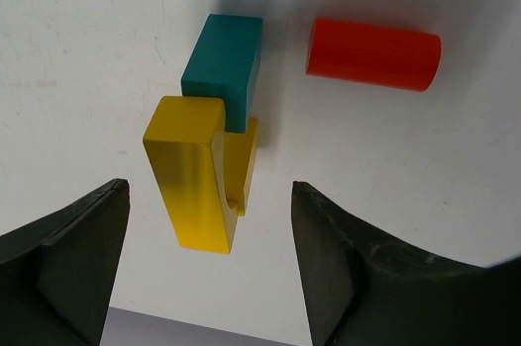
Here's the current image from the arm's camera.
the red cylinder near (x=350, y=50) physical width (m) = 0.02
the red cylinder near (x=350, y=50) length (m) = 0.05
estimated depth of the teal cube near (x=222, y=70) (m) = 0.15
